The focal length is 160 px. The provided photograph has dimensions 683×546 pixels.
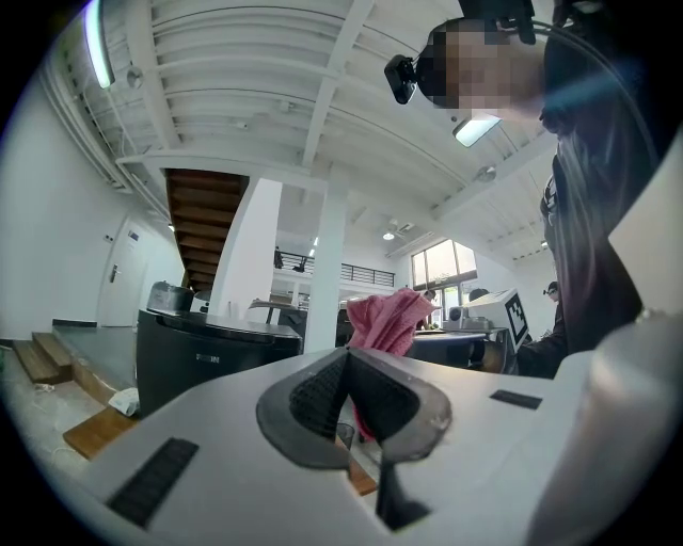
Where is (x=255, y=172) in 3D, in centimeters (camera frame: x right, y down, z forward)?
(-98.8, -107.1, 149.8)

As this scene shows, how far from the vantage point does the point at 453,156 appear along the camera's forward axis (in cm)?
134.4

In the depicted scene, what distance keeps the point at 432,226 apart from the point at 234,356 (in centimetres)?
259.7

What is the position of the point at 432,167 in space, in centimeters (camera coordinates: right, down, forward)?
(102.1, -117.3, 156.0)

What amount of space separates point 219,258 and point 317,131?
252.3 centimetres

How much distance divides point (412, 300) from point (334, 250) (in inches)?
52.09

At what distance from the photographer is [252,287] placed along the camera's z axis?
2385 millimetres

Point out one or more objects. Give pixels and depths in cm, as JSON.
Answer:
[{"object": "fridge", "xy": [203, 347], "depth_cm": 27.0}, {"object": "cloth", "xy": [383, 319], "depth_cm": 12.7}]

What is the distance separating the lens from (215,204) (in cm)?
185.0

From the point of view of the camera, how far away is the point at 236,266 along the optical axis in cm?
148.3

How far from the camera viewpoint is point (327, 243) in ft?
4.650

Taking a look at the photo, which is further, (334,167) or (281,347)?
(334,167)

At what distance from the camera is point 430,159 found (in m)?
1.451

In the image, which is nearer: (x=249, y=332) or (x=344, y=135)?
(x=249, y=332)

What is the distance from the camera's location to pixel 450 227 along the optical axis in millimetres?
2323

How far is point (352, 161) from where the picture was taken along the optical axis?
1.645m

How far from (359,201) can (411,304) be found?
193.6 cm

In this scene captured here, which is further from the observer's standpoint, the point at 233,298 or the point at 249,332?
the point at 233,298
